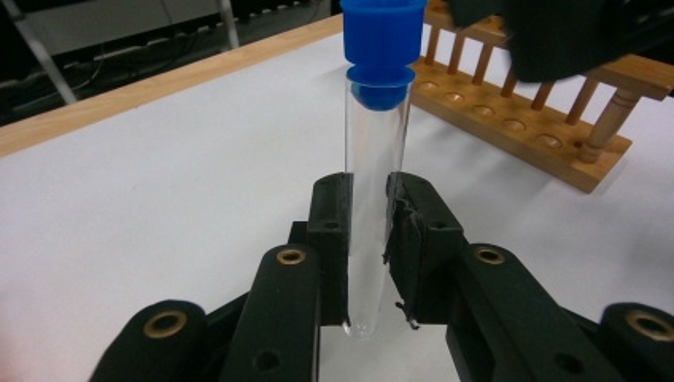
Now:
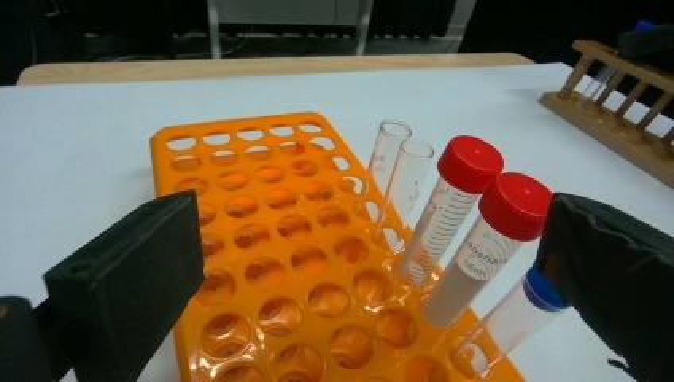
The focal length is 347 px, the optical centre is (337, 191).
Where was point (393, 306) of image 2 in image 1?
out of view
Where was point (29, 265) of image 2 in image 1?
out of view
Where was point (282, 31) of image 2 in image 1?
[144, 39]
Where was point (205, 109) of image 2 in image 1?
out of view
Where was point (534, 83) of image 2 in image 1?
hidden
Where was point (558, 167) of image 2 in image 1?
hidden
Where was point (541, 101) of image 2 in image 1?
hidden
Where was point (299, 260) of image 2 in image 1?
out of view
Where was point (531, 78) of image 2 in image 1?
hidden
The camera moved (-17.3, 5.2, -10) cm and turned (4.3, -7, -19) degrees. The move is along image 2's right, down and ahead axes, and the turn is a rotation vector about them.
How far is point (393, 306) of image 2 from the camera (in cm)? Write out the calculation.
Match in image 1: out of view, so can't triangulate
Estimated depth: about 15.7 cm
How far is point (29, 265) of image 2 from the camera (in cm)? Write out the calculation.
Match in image 1: out of view, so can't triangulate
Estimated depth: about 19.6 cm
